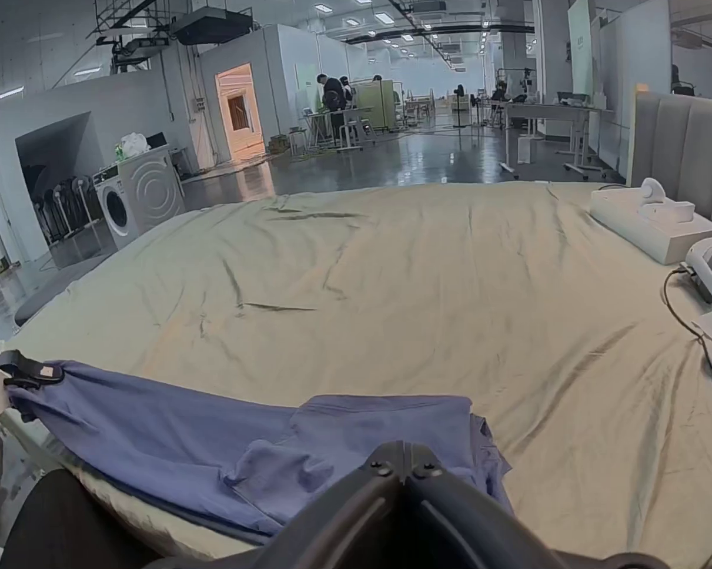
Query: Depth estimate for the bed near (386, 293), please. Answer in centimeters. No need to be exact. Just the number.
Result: 53
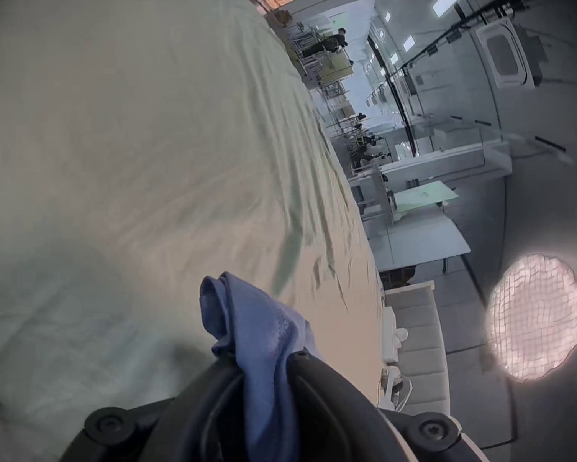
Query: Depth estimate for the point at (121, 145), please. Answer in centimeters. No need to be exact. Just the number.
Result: 11
